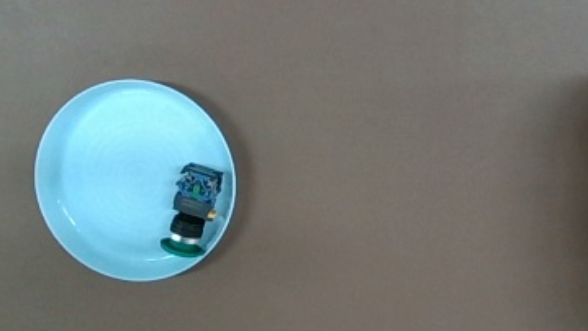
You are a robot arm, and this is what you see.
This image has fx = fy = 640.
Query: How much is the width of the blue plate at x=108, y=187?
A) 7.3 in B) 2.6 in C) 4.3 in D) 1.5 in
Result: A
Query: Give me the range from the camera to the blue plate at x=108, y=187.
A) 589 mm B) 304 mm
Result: A
